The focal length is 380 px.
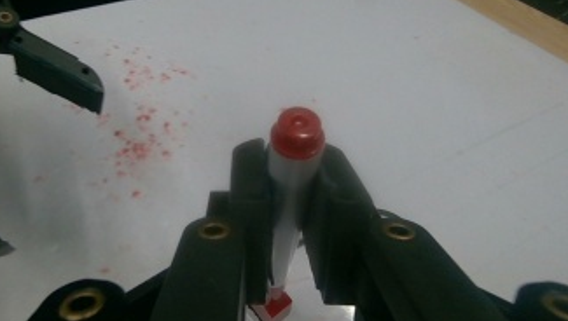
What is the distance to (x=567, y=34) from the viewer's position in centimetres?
38.4

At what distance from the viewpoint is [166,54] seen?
0.284 m

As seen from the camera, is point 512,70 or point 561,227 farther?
point 512,70

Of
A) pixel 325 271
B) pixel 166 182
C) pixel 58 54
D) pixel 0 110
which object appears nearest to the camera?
pixel 325 271

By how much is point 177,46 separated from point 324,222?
0.252 metres

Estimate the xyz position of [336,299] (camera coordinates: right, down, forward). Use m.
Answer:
(0.011, 0.031, 0.085)

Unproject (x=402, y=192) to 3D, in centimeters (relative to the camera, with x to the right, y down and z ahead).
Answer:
(6.6, 1.8, 21.9)

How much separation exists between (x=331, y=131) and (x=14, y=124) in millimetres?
201

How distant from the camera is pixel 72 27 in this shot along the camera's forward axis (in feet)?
0.981

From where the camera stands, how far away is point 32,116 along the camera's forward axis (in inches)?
9.10

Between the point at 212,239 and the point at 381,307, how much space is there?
0.111ft

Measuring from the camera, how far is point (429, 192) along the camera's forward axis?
0.723 feet

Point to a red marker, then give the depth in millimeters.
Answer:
(289, 206), 94 millimeters

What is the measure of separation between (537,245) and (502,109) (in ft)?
0.355

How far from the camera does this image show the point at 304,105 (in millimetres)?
260

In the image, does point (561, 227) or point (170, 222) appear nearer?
point (170, 222)

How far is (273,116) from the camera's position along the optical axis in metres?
0.251

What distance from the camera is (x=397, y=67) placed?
0.297 m
